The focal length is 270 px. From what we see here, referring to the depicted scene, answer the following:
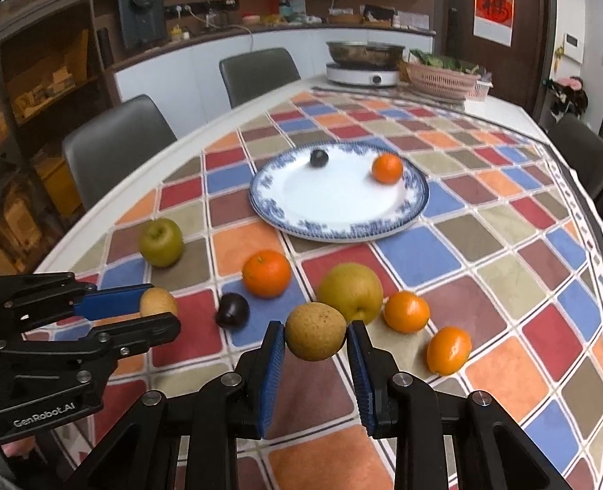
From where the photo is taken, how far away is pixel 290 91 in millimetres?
721

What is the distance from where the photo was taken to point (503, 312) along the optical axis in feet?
0.612

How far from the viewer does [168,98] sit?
0.900m

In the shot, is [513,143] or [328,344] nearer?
[328,344]

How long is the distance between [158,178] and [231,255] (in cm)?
25.7

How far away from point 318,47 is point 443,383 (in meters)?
2.190

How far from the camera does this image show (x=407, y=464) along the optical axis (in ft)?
0.136

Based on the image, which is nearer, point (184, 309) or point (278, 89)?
point (184, 309)

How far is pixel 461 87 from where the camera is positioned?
1.855ft

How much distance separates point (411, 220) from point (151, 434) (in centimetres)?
26.4

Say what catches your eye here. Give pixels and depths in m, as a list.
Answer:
- dark plum (233, 310): 0.193 m

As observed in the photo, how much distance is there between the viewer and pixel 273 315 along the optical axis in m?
0.211

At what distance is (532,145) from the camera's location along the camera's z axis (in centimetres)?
45.4

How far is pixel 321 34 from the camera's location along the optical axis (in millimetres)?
1569

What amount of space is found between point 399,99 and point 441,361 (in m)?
0.707

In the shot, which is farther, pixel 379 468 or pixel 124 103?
pixel 124 103

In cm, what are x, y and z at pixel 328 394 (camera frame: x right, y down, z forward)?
(1.7, 10.1, 16.3)

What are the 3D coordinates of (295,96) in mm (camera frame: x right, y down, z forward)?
(-22, -415, 675)
